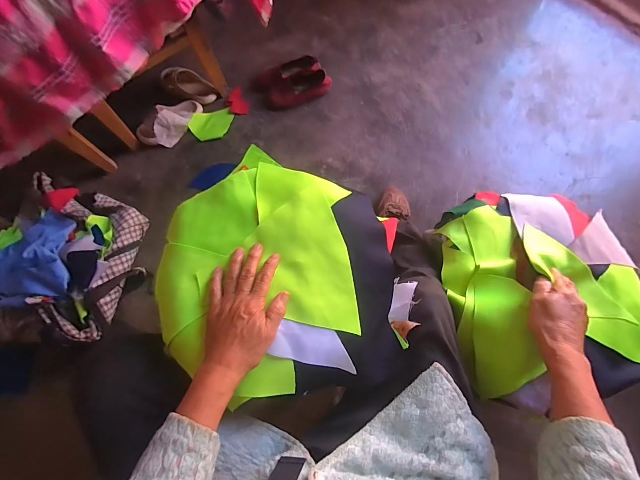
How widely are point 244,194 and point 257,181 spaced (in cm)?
2.8

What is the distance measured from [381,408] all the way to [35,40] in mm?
880

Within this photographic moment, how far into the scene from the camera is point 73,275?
0.804 meters

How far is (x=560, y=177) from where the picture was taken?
963 millimetres

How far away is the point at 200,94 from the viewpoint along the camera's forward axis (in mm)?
1096

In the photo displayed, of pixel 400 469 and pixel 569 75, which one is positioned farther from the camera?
pixel 569 75

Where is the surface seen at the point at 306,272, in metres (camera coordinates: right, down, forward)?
(-0.018, 0.045, 0.429)

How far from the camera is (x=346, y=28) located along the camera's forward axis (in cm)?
115.1

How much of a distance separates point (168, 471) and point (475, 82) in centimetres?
131.8

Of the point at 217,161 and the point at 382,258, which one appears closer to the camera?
the point at 382,258

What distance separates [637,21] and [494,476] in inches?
63.87

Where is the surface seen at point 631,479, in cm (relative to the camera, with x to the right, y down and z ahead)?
(29.7, 22.8, 29.7)

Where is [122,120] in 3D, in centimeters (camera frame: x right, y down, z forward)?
(-62.1, -37.7, 97.8)

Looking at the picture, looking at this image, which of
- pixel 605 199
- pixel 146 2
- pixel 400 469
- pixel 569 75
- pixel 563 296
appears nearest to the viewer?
pixel 400 469

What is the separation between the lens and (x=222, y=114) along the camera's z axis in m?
1.081

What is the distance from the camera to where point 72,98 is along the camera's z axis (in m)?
0.707

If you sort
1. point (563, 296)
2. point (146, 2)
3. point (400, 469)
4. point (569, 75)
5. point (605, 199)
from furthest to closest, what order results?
point (569, 75)
point (605, 199)
point (146, 2)
point (563, 296)
point (400, 469)

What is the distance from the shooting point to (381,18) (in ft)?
3.768

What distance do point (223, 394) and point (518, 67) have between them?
4.482 feet

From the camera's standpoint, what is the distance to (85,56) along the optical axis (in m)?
0.645

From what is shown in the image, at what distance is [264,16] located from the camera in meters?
0.889

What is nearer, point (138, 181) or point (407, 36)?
point (138, 181)

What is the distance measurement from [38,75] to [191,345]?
657 mm
